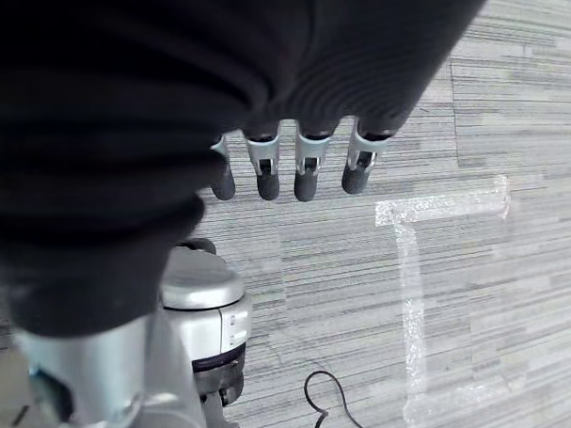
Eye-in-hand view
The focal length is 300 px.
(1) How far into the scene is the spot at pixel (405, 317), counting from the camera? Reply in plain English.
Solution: The spot at pixel (405, 317) sits about 77 centimeters away.
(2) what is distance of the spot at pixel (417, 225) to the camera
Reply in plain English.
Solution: Maybe 77 centimeters.
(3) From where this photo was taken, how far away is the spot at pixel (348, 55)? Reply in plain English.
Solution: 7 centimeters, roughly.
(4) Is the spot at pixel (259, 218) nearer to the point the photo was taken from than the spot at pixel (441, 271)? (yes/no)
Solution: yes
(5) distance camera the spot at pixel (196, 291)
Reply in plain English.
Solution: Close to 27 centimeters.
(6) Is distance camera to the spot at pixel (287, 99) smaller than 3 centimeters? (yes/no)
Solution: no
